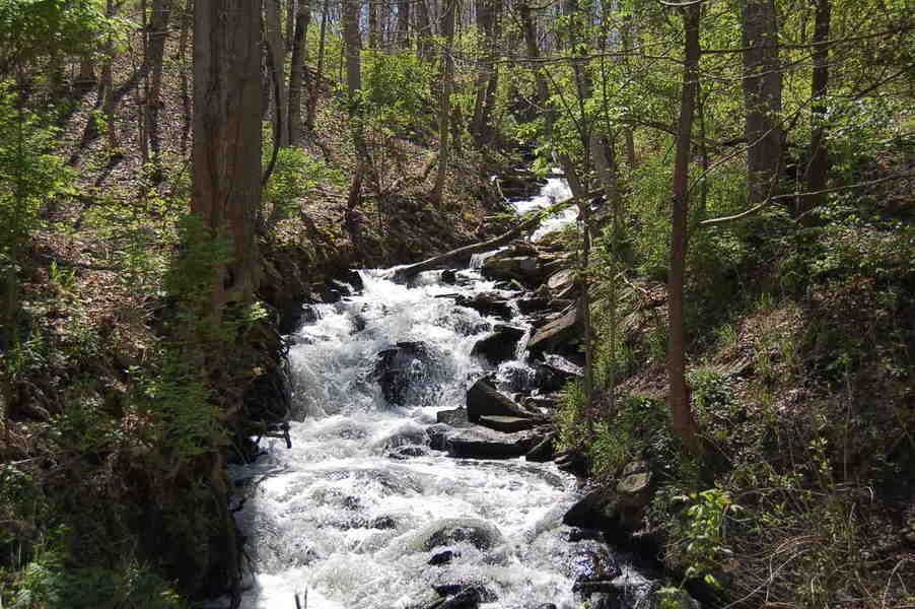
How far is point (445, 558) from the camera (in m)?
6.660
